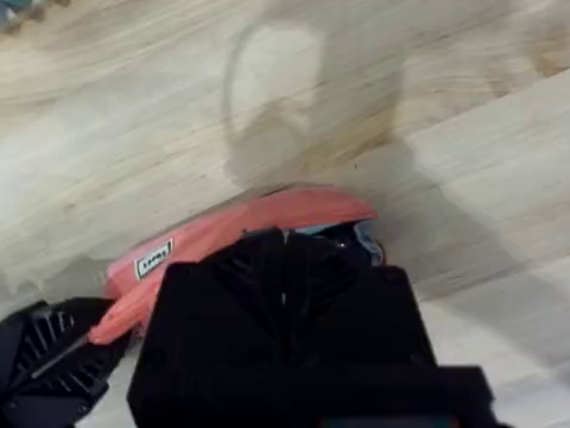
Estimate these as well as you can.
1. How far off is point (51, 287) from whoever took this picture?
The depth is 39 cm.
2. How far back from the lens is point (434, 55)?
Close to 31 cm.
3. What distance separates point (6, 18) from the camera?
31 cm, roughly.
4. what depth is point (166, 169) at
That's 35 cm.
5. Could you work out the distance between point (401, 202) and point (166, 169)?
The distance is about 19 cm.
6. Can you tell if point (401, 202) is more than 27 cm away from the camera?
yes
